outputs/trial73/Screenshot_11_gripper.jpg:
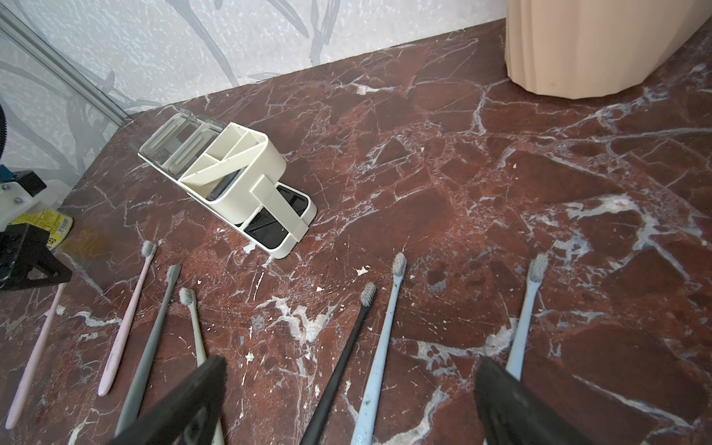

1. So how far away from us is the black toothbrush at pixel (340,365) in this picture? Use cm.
roughly 22.6 cm
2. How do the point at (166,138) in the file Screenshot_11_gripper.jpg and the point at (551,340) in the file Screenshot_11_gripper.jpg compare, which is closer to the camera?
the point at (551,340) in the file Screenshot_11_gripper.jpg
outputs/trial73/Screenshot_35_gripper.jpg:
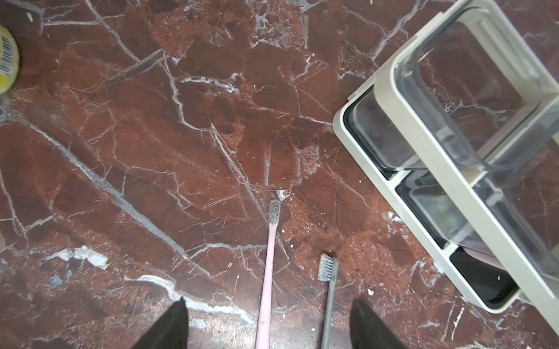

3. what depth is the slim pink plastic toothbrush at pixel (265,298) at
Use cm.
roughly 21.2 cm
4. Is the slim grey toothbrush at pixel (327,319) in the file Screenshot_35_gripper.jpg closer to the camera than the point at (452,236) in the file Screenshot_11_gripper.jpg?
yes
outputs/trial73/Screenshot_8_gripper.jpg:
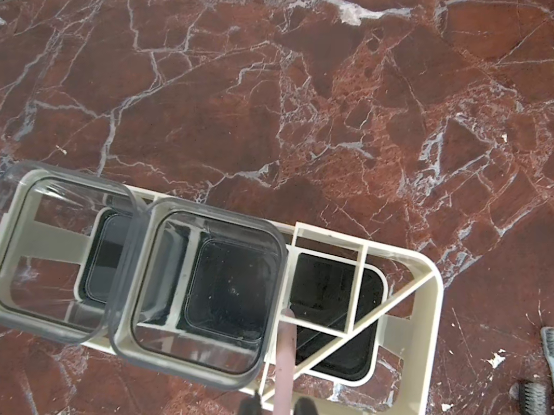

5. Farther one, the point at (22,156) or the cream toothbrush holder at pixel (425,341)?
the point at (22,156)
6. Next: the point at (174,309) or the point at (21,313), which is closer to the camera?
the point at (21,313)
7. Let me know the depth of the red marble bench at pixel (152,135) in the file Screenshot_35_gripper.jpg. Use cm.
roughly 21.5 cm
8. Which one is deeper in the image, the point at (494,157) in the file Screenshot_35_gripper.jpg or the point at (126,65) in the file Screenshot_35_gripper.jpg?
the point at (126,65) in the file Screenshot_35_gripper.jpg
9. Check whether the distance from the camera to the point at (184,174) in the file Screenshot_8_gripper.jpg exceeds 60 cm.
no
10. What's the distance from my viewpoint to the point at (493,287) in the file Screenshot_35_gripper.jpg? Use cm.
roughly 23.0 cm
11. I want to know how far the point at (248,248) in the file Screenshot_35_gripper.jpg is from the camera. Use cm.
roughly 21.9 cm
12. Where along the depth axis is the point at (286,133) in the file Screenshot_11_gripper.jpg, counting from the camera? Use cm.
roughly 42.4 cm
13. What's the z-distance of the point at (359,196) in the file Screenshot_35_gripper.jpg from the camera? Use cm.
roughly 23.3 cm
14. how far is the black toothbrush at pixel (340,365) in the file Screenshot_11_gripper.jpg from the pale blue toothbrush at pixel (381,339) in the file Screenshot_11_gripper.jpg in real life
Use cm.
roughly 4.3 cm
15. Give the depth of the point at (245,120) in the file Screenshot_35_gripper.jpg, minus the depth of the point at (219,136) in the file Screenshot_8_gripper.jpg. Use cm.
-7.9 cm
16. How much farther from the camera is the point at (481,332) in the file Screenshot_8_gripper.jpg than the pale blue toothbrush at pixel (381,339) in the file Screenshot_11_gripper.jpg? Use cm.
3.6 cm
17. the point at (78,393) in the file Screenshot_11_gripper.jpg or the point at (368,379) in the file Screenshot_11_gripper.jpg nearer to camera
the point at (368,379) in the file Screenshot_11_gripper.jpg
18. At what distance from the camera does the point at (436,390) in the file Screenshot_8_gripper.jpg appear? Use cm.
roughly 25.3 cm
